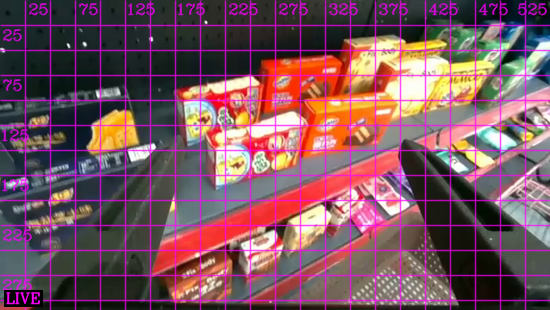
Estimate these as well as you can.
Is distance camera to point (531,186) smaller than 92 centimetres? nope
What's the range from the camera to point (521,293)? 6.4 centimetres
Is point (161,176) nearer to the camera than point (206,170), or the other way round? point (161,176)
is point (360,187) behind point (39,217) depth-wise yep
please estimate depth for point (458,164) 120.4 centimetres
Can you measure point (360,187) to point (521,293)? 99.4 centimetres
